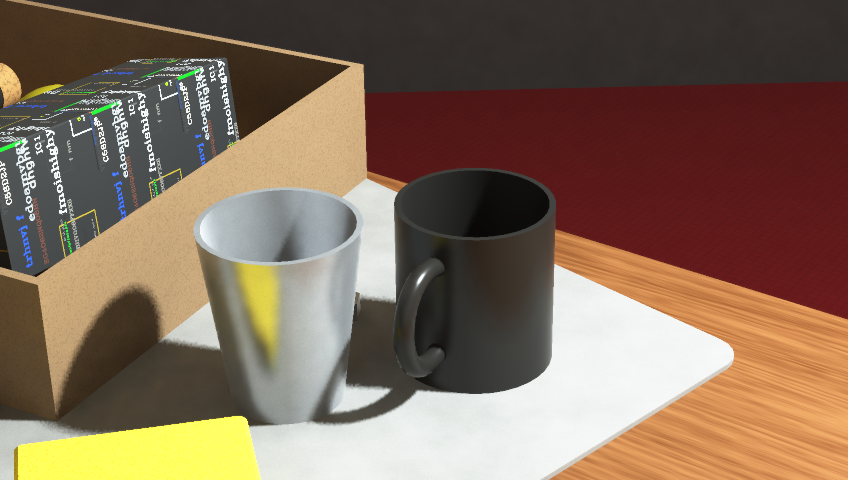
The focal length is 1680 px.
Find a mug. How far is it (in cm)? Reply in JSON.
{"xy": [474, 279], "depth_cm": 79.1}
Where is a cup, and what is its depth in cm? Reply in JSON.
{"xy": [282, 303], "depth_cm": 75.8}
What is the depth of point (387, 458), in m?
0.77
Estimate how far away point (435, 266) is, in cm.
78.3
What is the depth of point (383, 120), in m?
3.24
